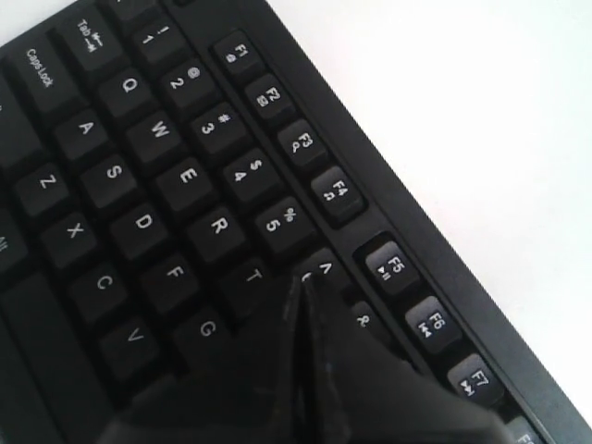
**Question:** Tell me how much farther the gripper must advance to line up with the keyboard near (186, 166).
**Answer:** Along the gripper's pointing direction, the keyboard lies ahead of the fingertips by 1.5 inches.

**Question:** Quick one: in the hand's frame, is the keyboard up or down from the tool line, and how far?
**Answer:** The gripper's vertical error to the keyboard, expressed in its own frame, is 1.4 inches up.

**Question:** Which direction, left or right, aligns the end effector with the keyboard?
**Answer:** From the hand's current position, the keyboard is to the left.

